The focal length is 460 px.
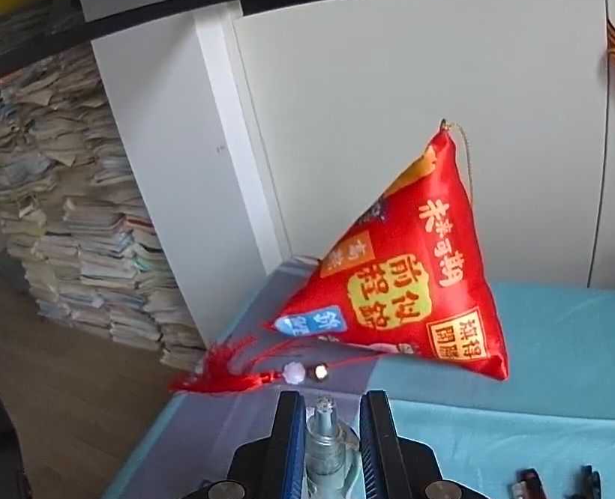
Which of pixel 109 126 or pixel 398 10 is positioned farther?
pixel 109 126

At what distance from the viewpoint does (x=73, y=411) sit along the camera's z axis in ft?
3.751

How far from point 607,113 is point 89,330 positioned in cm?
154.5

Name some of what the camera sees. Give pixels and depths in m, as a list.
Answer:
- pale green grip (322,485): 0.116 m

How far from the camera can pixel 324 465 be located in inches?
4.60

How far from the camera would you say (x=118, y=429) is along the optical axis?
1066mm

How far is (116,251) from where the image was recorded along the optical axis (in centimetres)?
111.7

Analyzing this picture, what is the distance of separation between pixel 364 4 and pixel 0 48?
1.029 m

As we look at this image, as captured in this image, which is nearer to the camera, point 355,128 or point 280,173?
point 355,128

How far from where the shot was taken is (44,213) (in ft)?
3.960

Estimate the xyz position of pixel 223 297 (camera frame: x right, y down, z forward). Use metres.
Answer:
(-0.164, 0.092, 0.894)

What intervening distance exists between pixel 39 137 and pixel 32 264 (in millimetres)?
563

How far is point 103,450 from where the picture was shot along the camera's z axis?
101.4 centimetres

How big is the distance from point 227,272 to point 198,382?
16.84 inches

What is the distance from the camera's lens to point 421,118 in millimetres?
606

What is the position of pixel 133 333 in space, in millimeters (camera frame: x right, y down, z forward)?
(-523, 243, 1304)

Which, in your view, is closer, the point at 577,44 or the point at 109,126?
the point at 577,44

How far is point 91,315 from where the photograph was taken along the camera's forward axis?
1.377 meters
